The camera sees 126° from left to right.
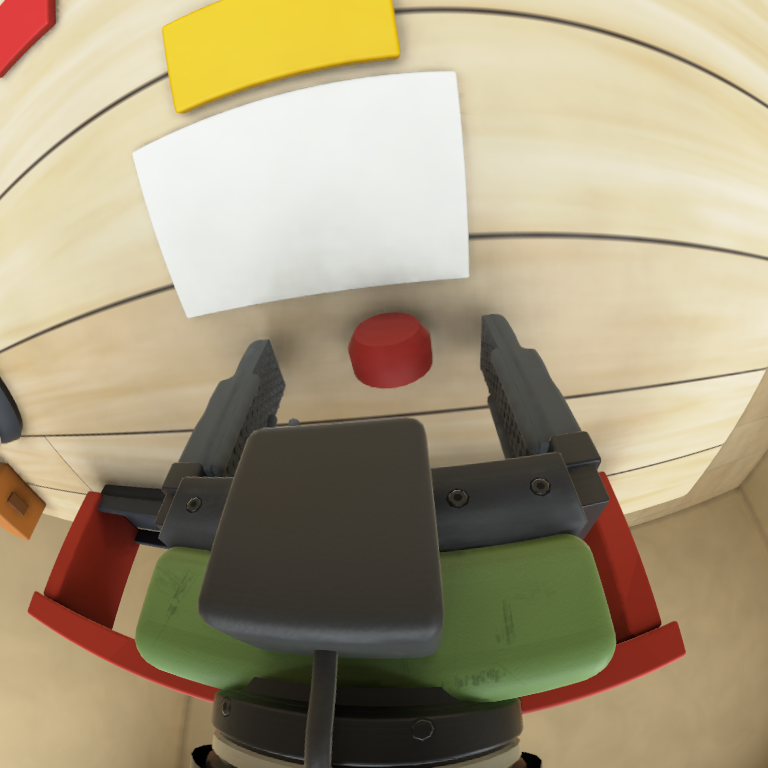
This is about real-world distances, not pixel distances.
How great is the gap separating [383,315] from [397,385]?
0.034 m

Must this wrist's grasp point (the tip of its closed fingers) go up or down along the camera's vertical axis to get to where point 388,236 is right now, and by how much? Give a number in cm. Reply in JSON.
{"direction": "up", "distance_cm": 4.6}

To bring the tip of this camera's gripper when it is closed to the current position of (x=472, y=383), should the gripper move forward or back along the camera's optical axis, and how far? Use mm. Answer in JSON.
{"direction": "forward", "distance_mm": 29}

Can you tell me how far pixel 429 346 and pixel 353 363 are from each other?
3.3 cm

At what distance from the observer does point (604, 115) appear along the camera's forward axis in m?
0.095

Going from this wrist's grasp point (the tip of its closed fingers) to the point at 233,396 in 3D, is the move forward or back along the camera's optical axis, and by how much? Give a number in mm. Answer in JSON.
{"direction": "back", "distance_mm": 37}

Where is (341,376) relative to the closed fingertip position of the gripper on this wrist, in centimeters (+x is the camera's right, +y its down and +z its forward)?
(-1.9, 1.1, 2.6)

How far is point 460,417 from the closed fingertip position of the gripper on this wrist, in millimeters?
75

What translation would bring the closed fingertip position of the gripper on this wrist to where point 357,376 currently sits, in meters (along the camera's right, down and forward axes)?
(-0.008, 0.012, -0.008)

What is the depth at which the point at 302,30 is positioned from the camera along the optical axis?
75 millimetres

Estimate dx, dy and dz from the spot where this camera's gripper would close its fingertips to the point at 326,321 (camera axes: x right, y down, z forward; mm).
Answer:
(-24, -15, 6)

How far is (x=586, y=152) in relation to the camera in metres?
0.108

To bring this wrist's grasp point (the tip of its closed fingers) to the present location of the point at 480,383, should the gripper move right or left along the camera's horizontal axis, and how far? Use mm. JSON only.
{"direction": "right", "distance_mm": 56}

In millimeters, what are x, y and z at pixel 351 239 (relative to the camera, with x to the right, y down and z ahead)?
(-13, -60, 135)

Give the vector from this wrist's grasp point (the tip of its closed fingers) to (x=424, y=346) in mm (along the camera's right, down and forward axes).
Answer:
(20, 0, -18)

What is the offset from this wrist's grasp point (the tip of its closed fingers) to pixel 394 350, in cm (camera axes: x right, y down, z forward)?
(0.7, 0.2, -2.3)

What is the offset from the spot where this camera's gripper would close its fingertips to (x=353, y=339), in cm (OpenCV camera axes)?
(-0.9, -0.4, -1.3)

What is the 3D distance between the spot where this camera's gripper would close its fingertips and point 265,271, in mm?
62

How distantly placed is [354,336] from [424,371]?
0.033 m

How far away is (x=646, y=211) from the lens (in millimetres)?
120
